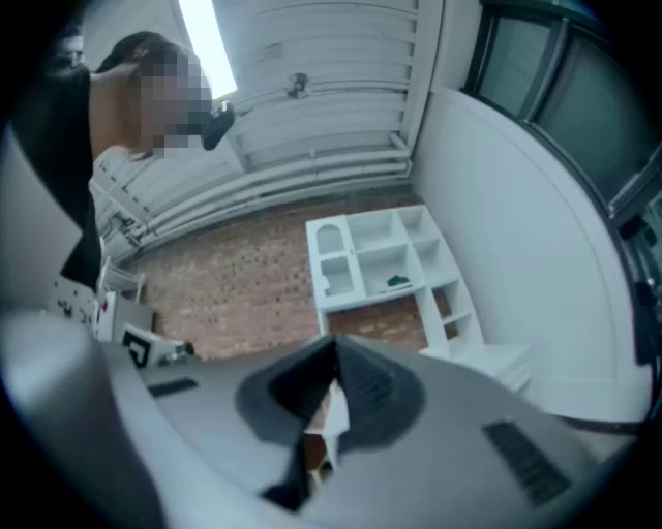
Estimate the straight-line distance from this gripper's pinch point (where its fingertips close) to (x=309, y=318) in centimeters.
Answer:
114.8

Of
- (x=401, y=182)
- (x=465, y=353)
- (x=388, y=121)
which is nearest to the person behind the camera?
(x=465, y=353)

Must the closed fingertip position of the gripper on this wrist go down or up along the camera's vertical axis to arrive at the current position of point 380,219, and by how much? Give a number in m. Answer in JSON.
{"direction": "up", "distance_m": 0.388}

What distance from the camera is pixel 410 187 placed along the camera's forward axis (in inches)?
67.30

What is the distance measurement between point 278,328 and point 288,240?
81.3 cm

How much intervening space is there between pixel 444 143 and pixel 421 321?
153.4cm

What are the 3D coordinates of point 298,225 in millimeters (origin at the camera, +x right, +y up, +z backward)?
(-360, 354, -1557)

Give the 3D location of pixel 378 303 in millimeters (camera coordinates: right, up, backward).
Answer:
(348, -338, -1172)

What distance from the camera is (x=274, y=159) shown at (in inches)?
61.04

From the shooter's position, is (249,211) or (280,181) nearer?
(280,181)

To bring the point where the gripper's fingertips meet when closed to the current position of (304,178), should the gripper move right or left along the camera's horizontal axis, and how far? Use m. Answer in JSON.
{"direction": "left", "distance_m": 0.281}

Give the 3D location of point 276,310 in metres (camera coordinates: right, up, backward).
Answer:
(-0.468, -0.415, -1.210)

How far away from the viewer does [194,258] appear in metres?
1.507

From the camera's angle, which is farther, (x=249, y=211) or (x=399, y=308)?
(x=249, y=211)

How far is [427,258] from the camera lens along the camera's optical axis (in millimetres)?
1211

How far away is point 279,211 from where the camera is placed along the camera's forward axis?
5.490 feet

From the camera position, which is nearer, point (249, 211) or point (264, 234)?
point (264, 234)

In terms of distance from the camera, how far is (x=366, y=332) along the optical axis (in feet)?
3.576

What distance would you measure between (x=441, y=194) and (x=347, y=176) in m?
0.992

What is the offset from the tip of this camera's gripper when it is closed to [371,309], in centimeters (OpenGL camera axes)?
(30.3, -32.8, -105.0)

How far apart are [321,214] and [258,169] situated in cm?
92.2

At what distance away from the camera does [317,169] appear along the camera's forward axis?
147.7 centimetres

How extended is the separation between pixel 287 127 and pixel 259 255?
1.342 metres

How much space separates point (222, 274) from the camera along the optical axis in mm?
1389

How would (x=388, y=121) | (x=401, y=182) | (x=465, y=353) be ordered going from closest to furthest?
(x=465, y=353) < (x=388, y=121) < (x=401, y=182)

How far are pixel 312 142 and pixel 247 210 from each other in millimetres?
1097

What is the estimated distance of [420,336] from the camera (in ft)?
3.397
